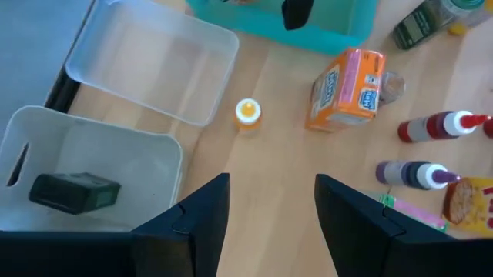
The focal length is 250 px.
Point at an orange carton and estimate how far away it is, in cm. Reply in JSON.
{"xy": [347, 91], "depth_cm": 24.8}
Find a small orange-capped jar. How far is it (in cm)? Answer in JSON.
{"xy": [246, 112], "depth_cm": 26.7}
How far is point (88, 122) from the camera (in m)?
0.348
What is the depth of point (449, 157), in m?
0.373
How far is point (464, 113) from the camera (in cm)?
28.0
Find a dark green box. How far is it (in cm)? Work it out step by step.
Position in the image: (73, 191)
Endpoints: (36, 180), (113, 204)
Size in the image = √((113 - 36)² + (204 - 180)²) = 81 px
True size ≈ 9.2 cm
Distance = focal length × true size / size in the image = 250 × 9.2 / 81 = 28.4 cm
